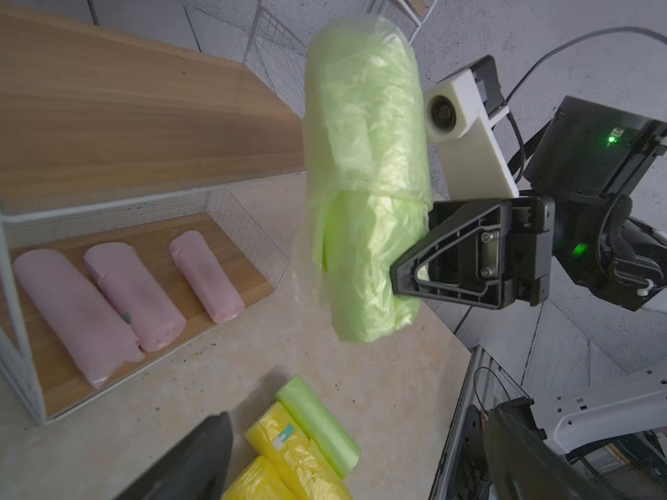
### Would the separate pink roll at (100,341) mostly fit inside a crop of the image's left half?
yes

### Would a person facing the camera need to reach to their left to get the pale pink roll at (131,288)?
no

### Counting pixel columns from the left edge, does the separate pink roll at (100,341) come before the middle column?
yes

